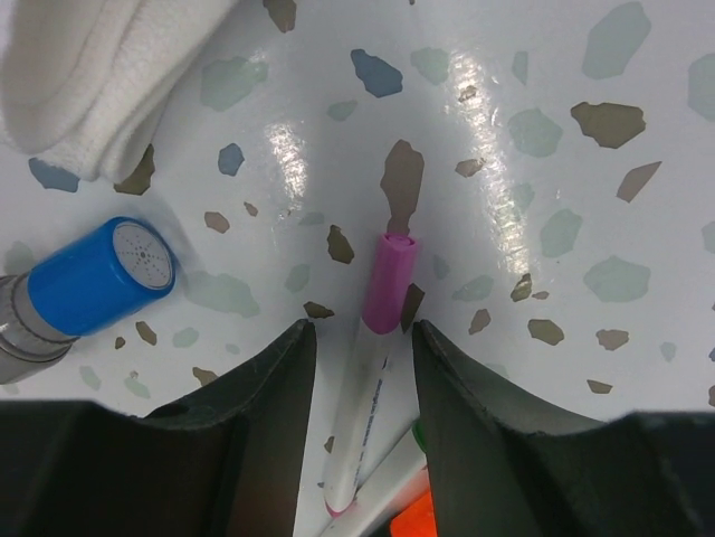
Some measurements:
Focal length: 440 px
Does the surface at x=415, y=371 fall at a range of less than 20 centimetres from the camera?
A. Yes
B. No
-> A. Yes
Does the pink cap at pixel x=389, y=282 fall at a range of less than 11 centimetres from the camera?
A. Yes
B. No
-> B. No
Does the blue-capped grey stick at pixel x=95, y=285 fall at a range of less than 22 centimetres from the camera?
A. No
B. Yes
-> B. Yes
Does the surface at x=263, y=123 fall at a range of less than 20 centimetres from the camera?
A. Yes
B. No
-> A. Yes
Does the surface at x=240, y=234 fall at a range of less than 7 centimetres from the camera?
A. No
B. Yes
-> A. No
